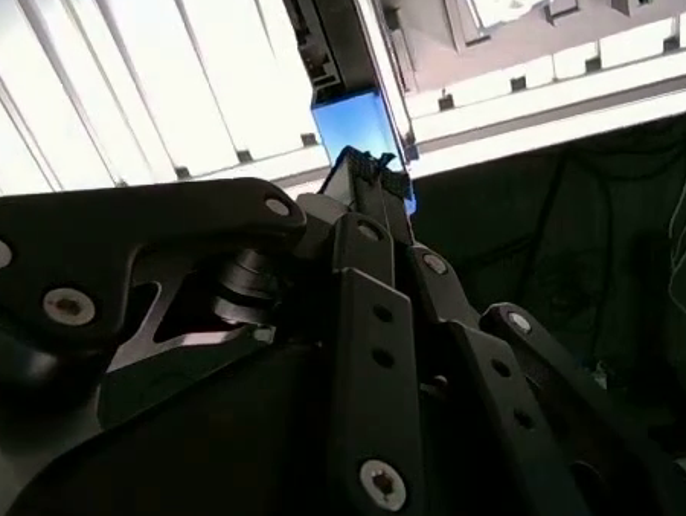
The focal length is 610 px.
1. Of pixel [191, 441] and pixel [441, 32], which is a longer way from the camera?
Pixel [441, 32].
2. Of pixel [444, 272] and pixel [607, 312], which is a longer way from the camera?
Pixel [607, 312].
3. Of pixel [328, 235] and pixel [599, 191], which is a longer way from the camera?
Pixel [599, 191].
